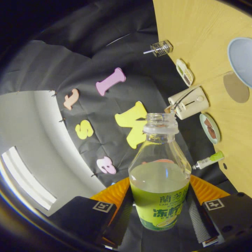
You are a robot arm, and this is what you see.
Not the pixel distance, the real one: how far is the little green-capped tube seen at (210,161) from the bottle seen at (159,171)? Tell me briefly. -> About 25.2 inches.
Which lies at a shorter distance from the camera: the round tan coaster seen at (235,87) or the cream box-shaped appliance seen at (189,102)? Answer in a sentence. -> The round tan coaster sits closer.
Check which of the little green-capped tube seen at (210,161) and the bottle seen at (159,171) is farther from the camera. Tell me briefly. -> The little green-capped tube, I'd say.
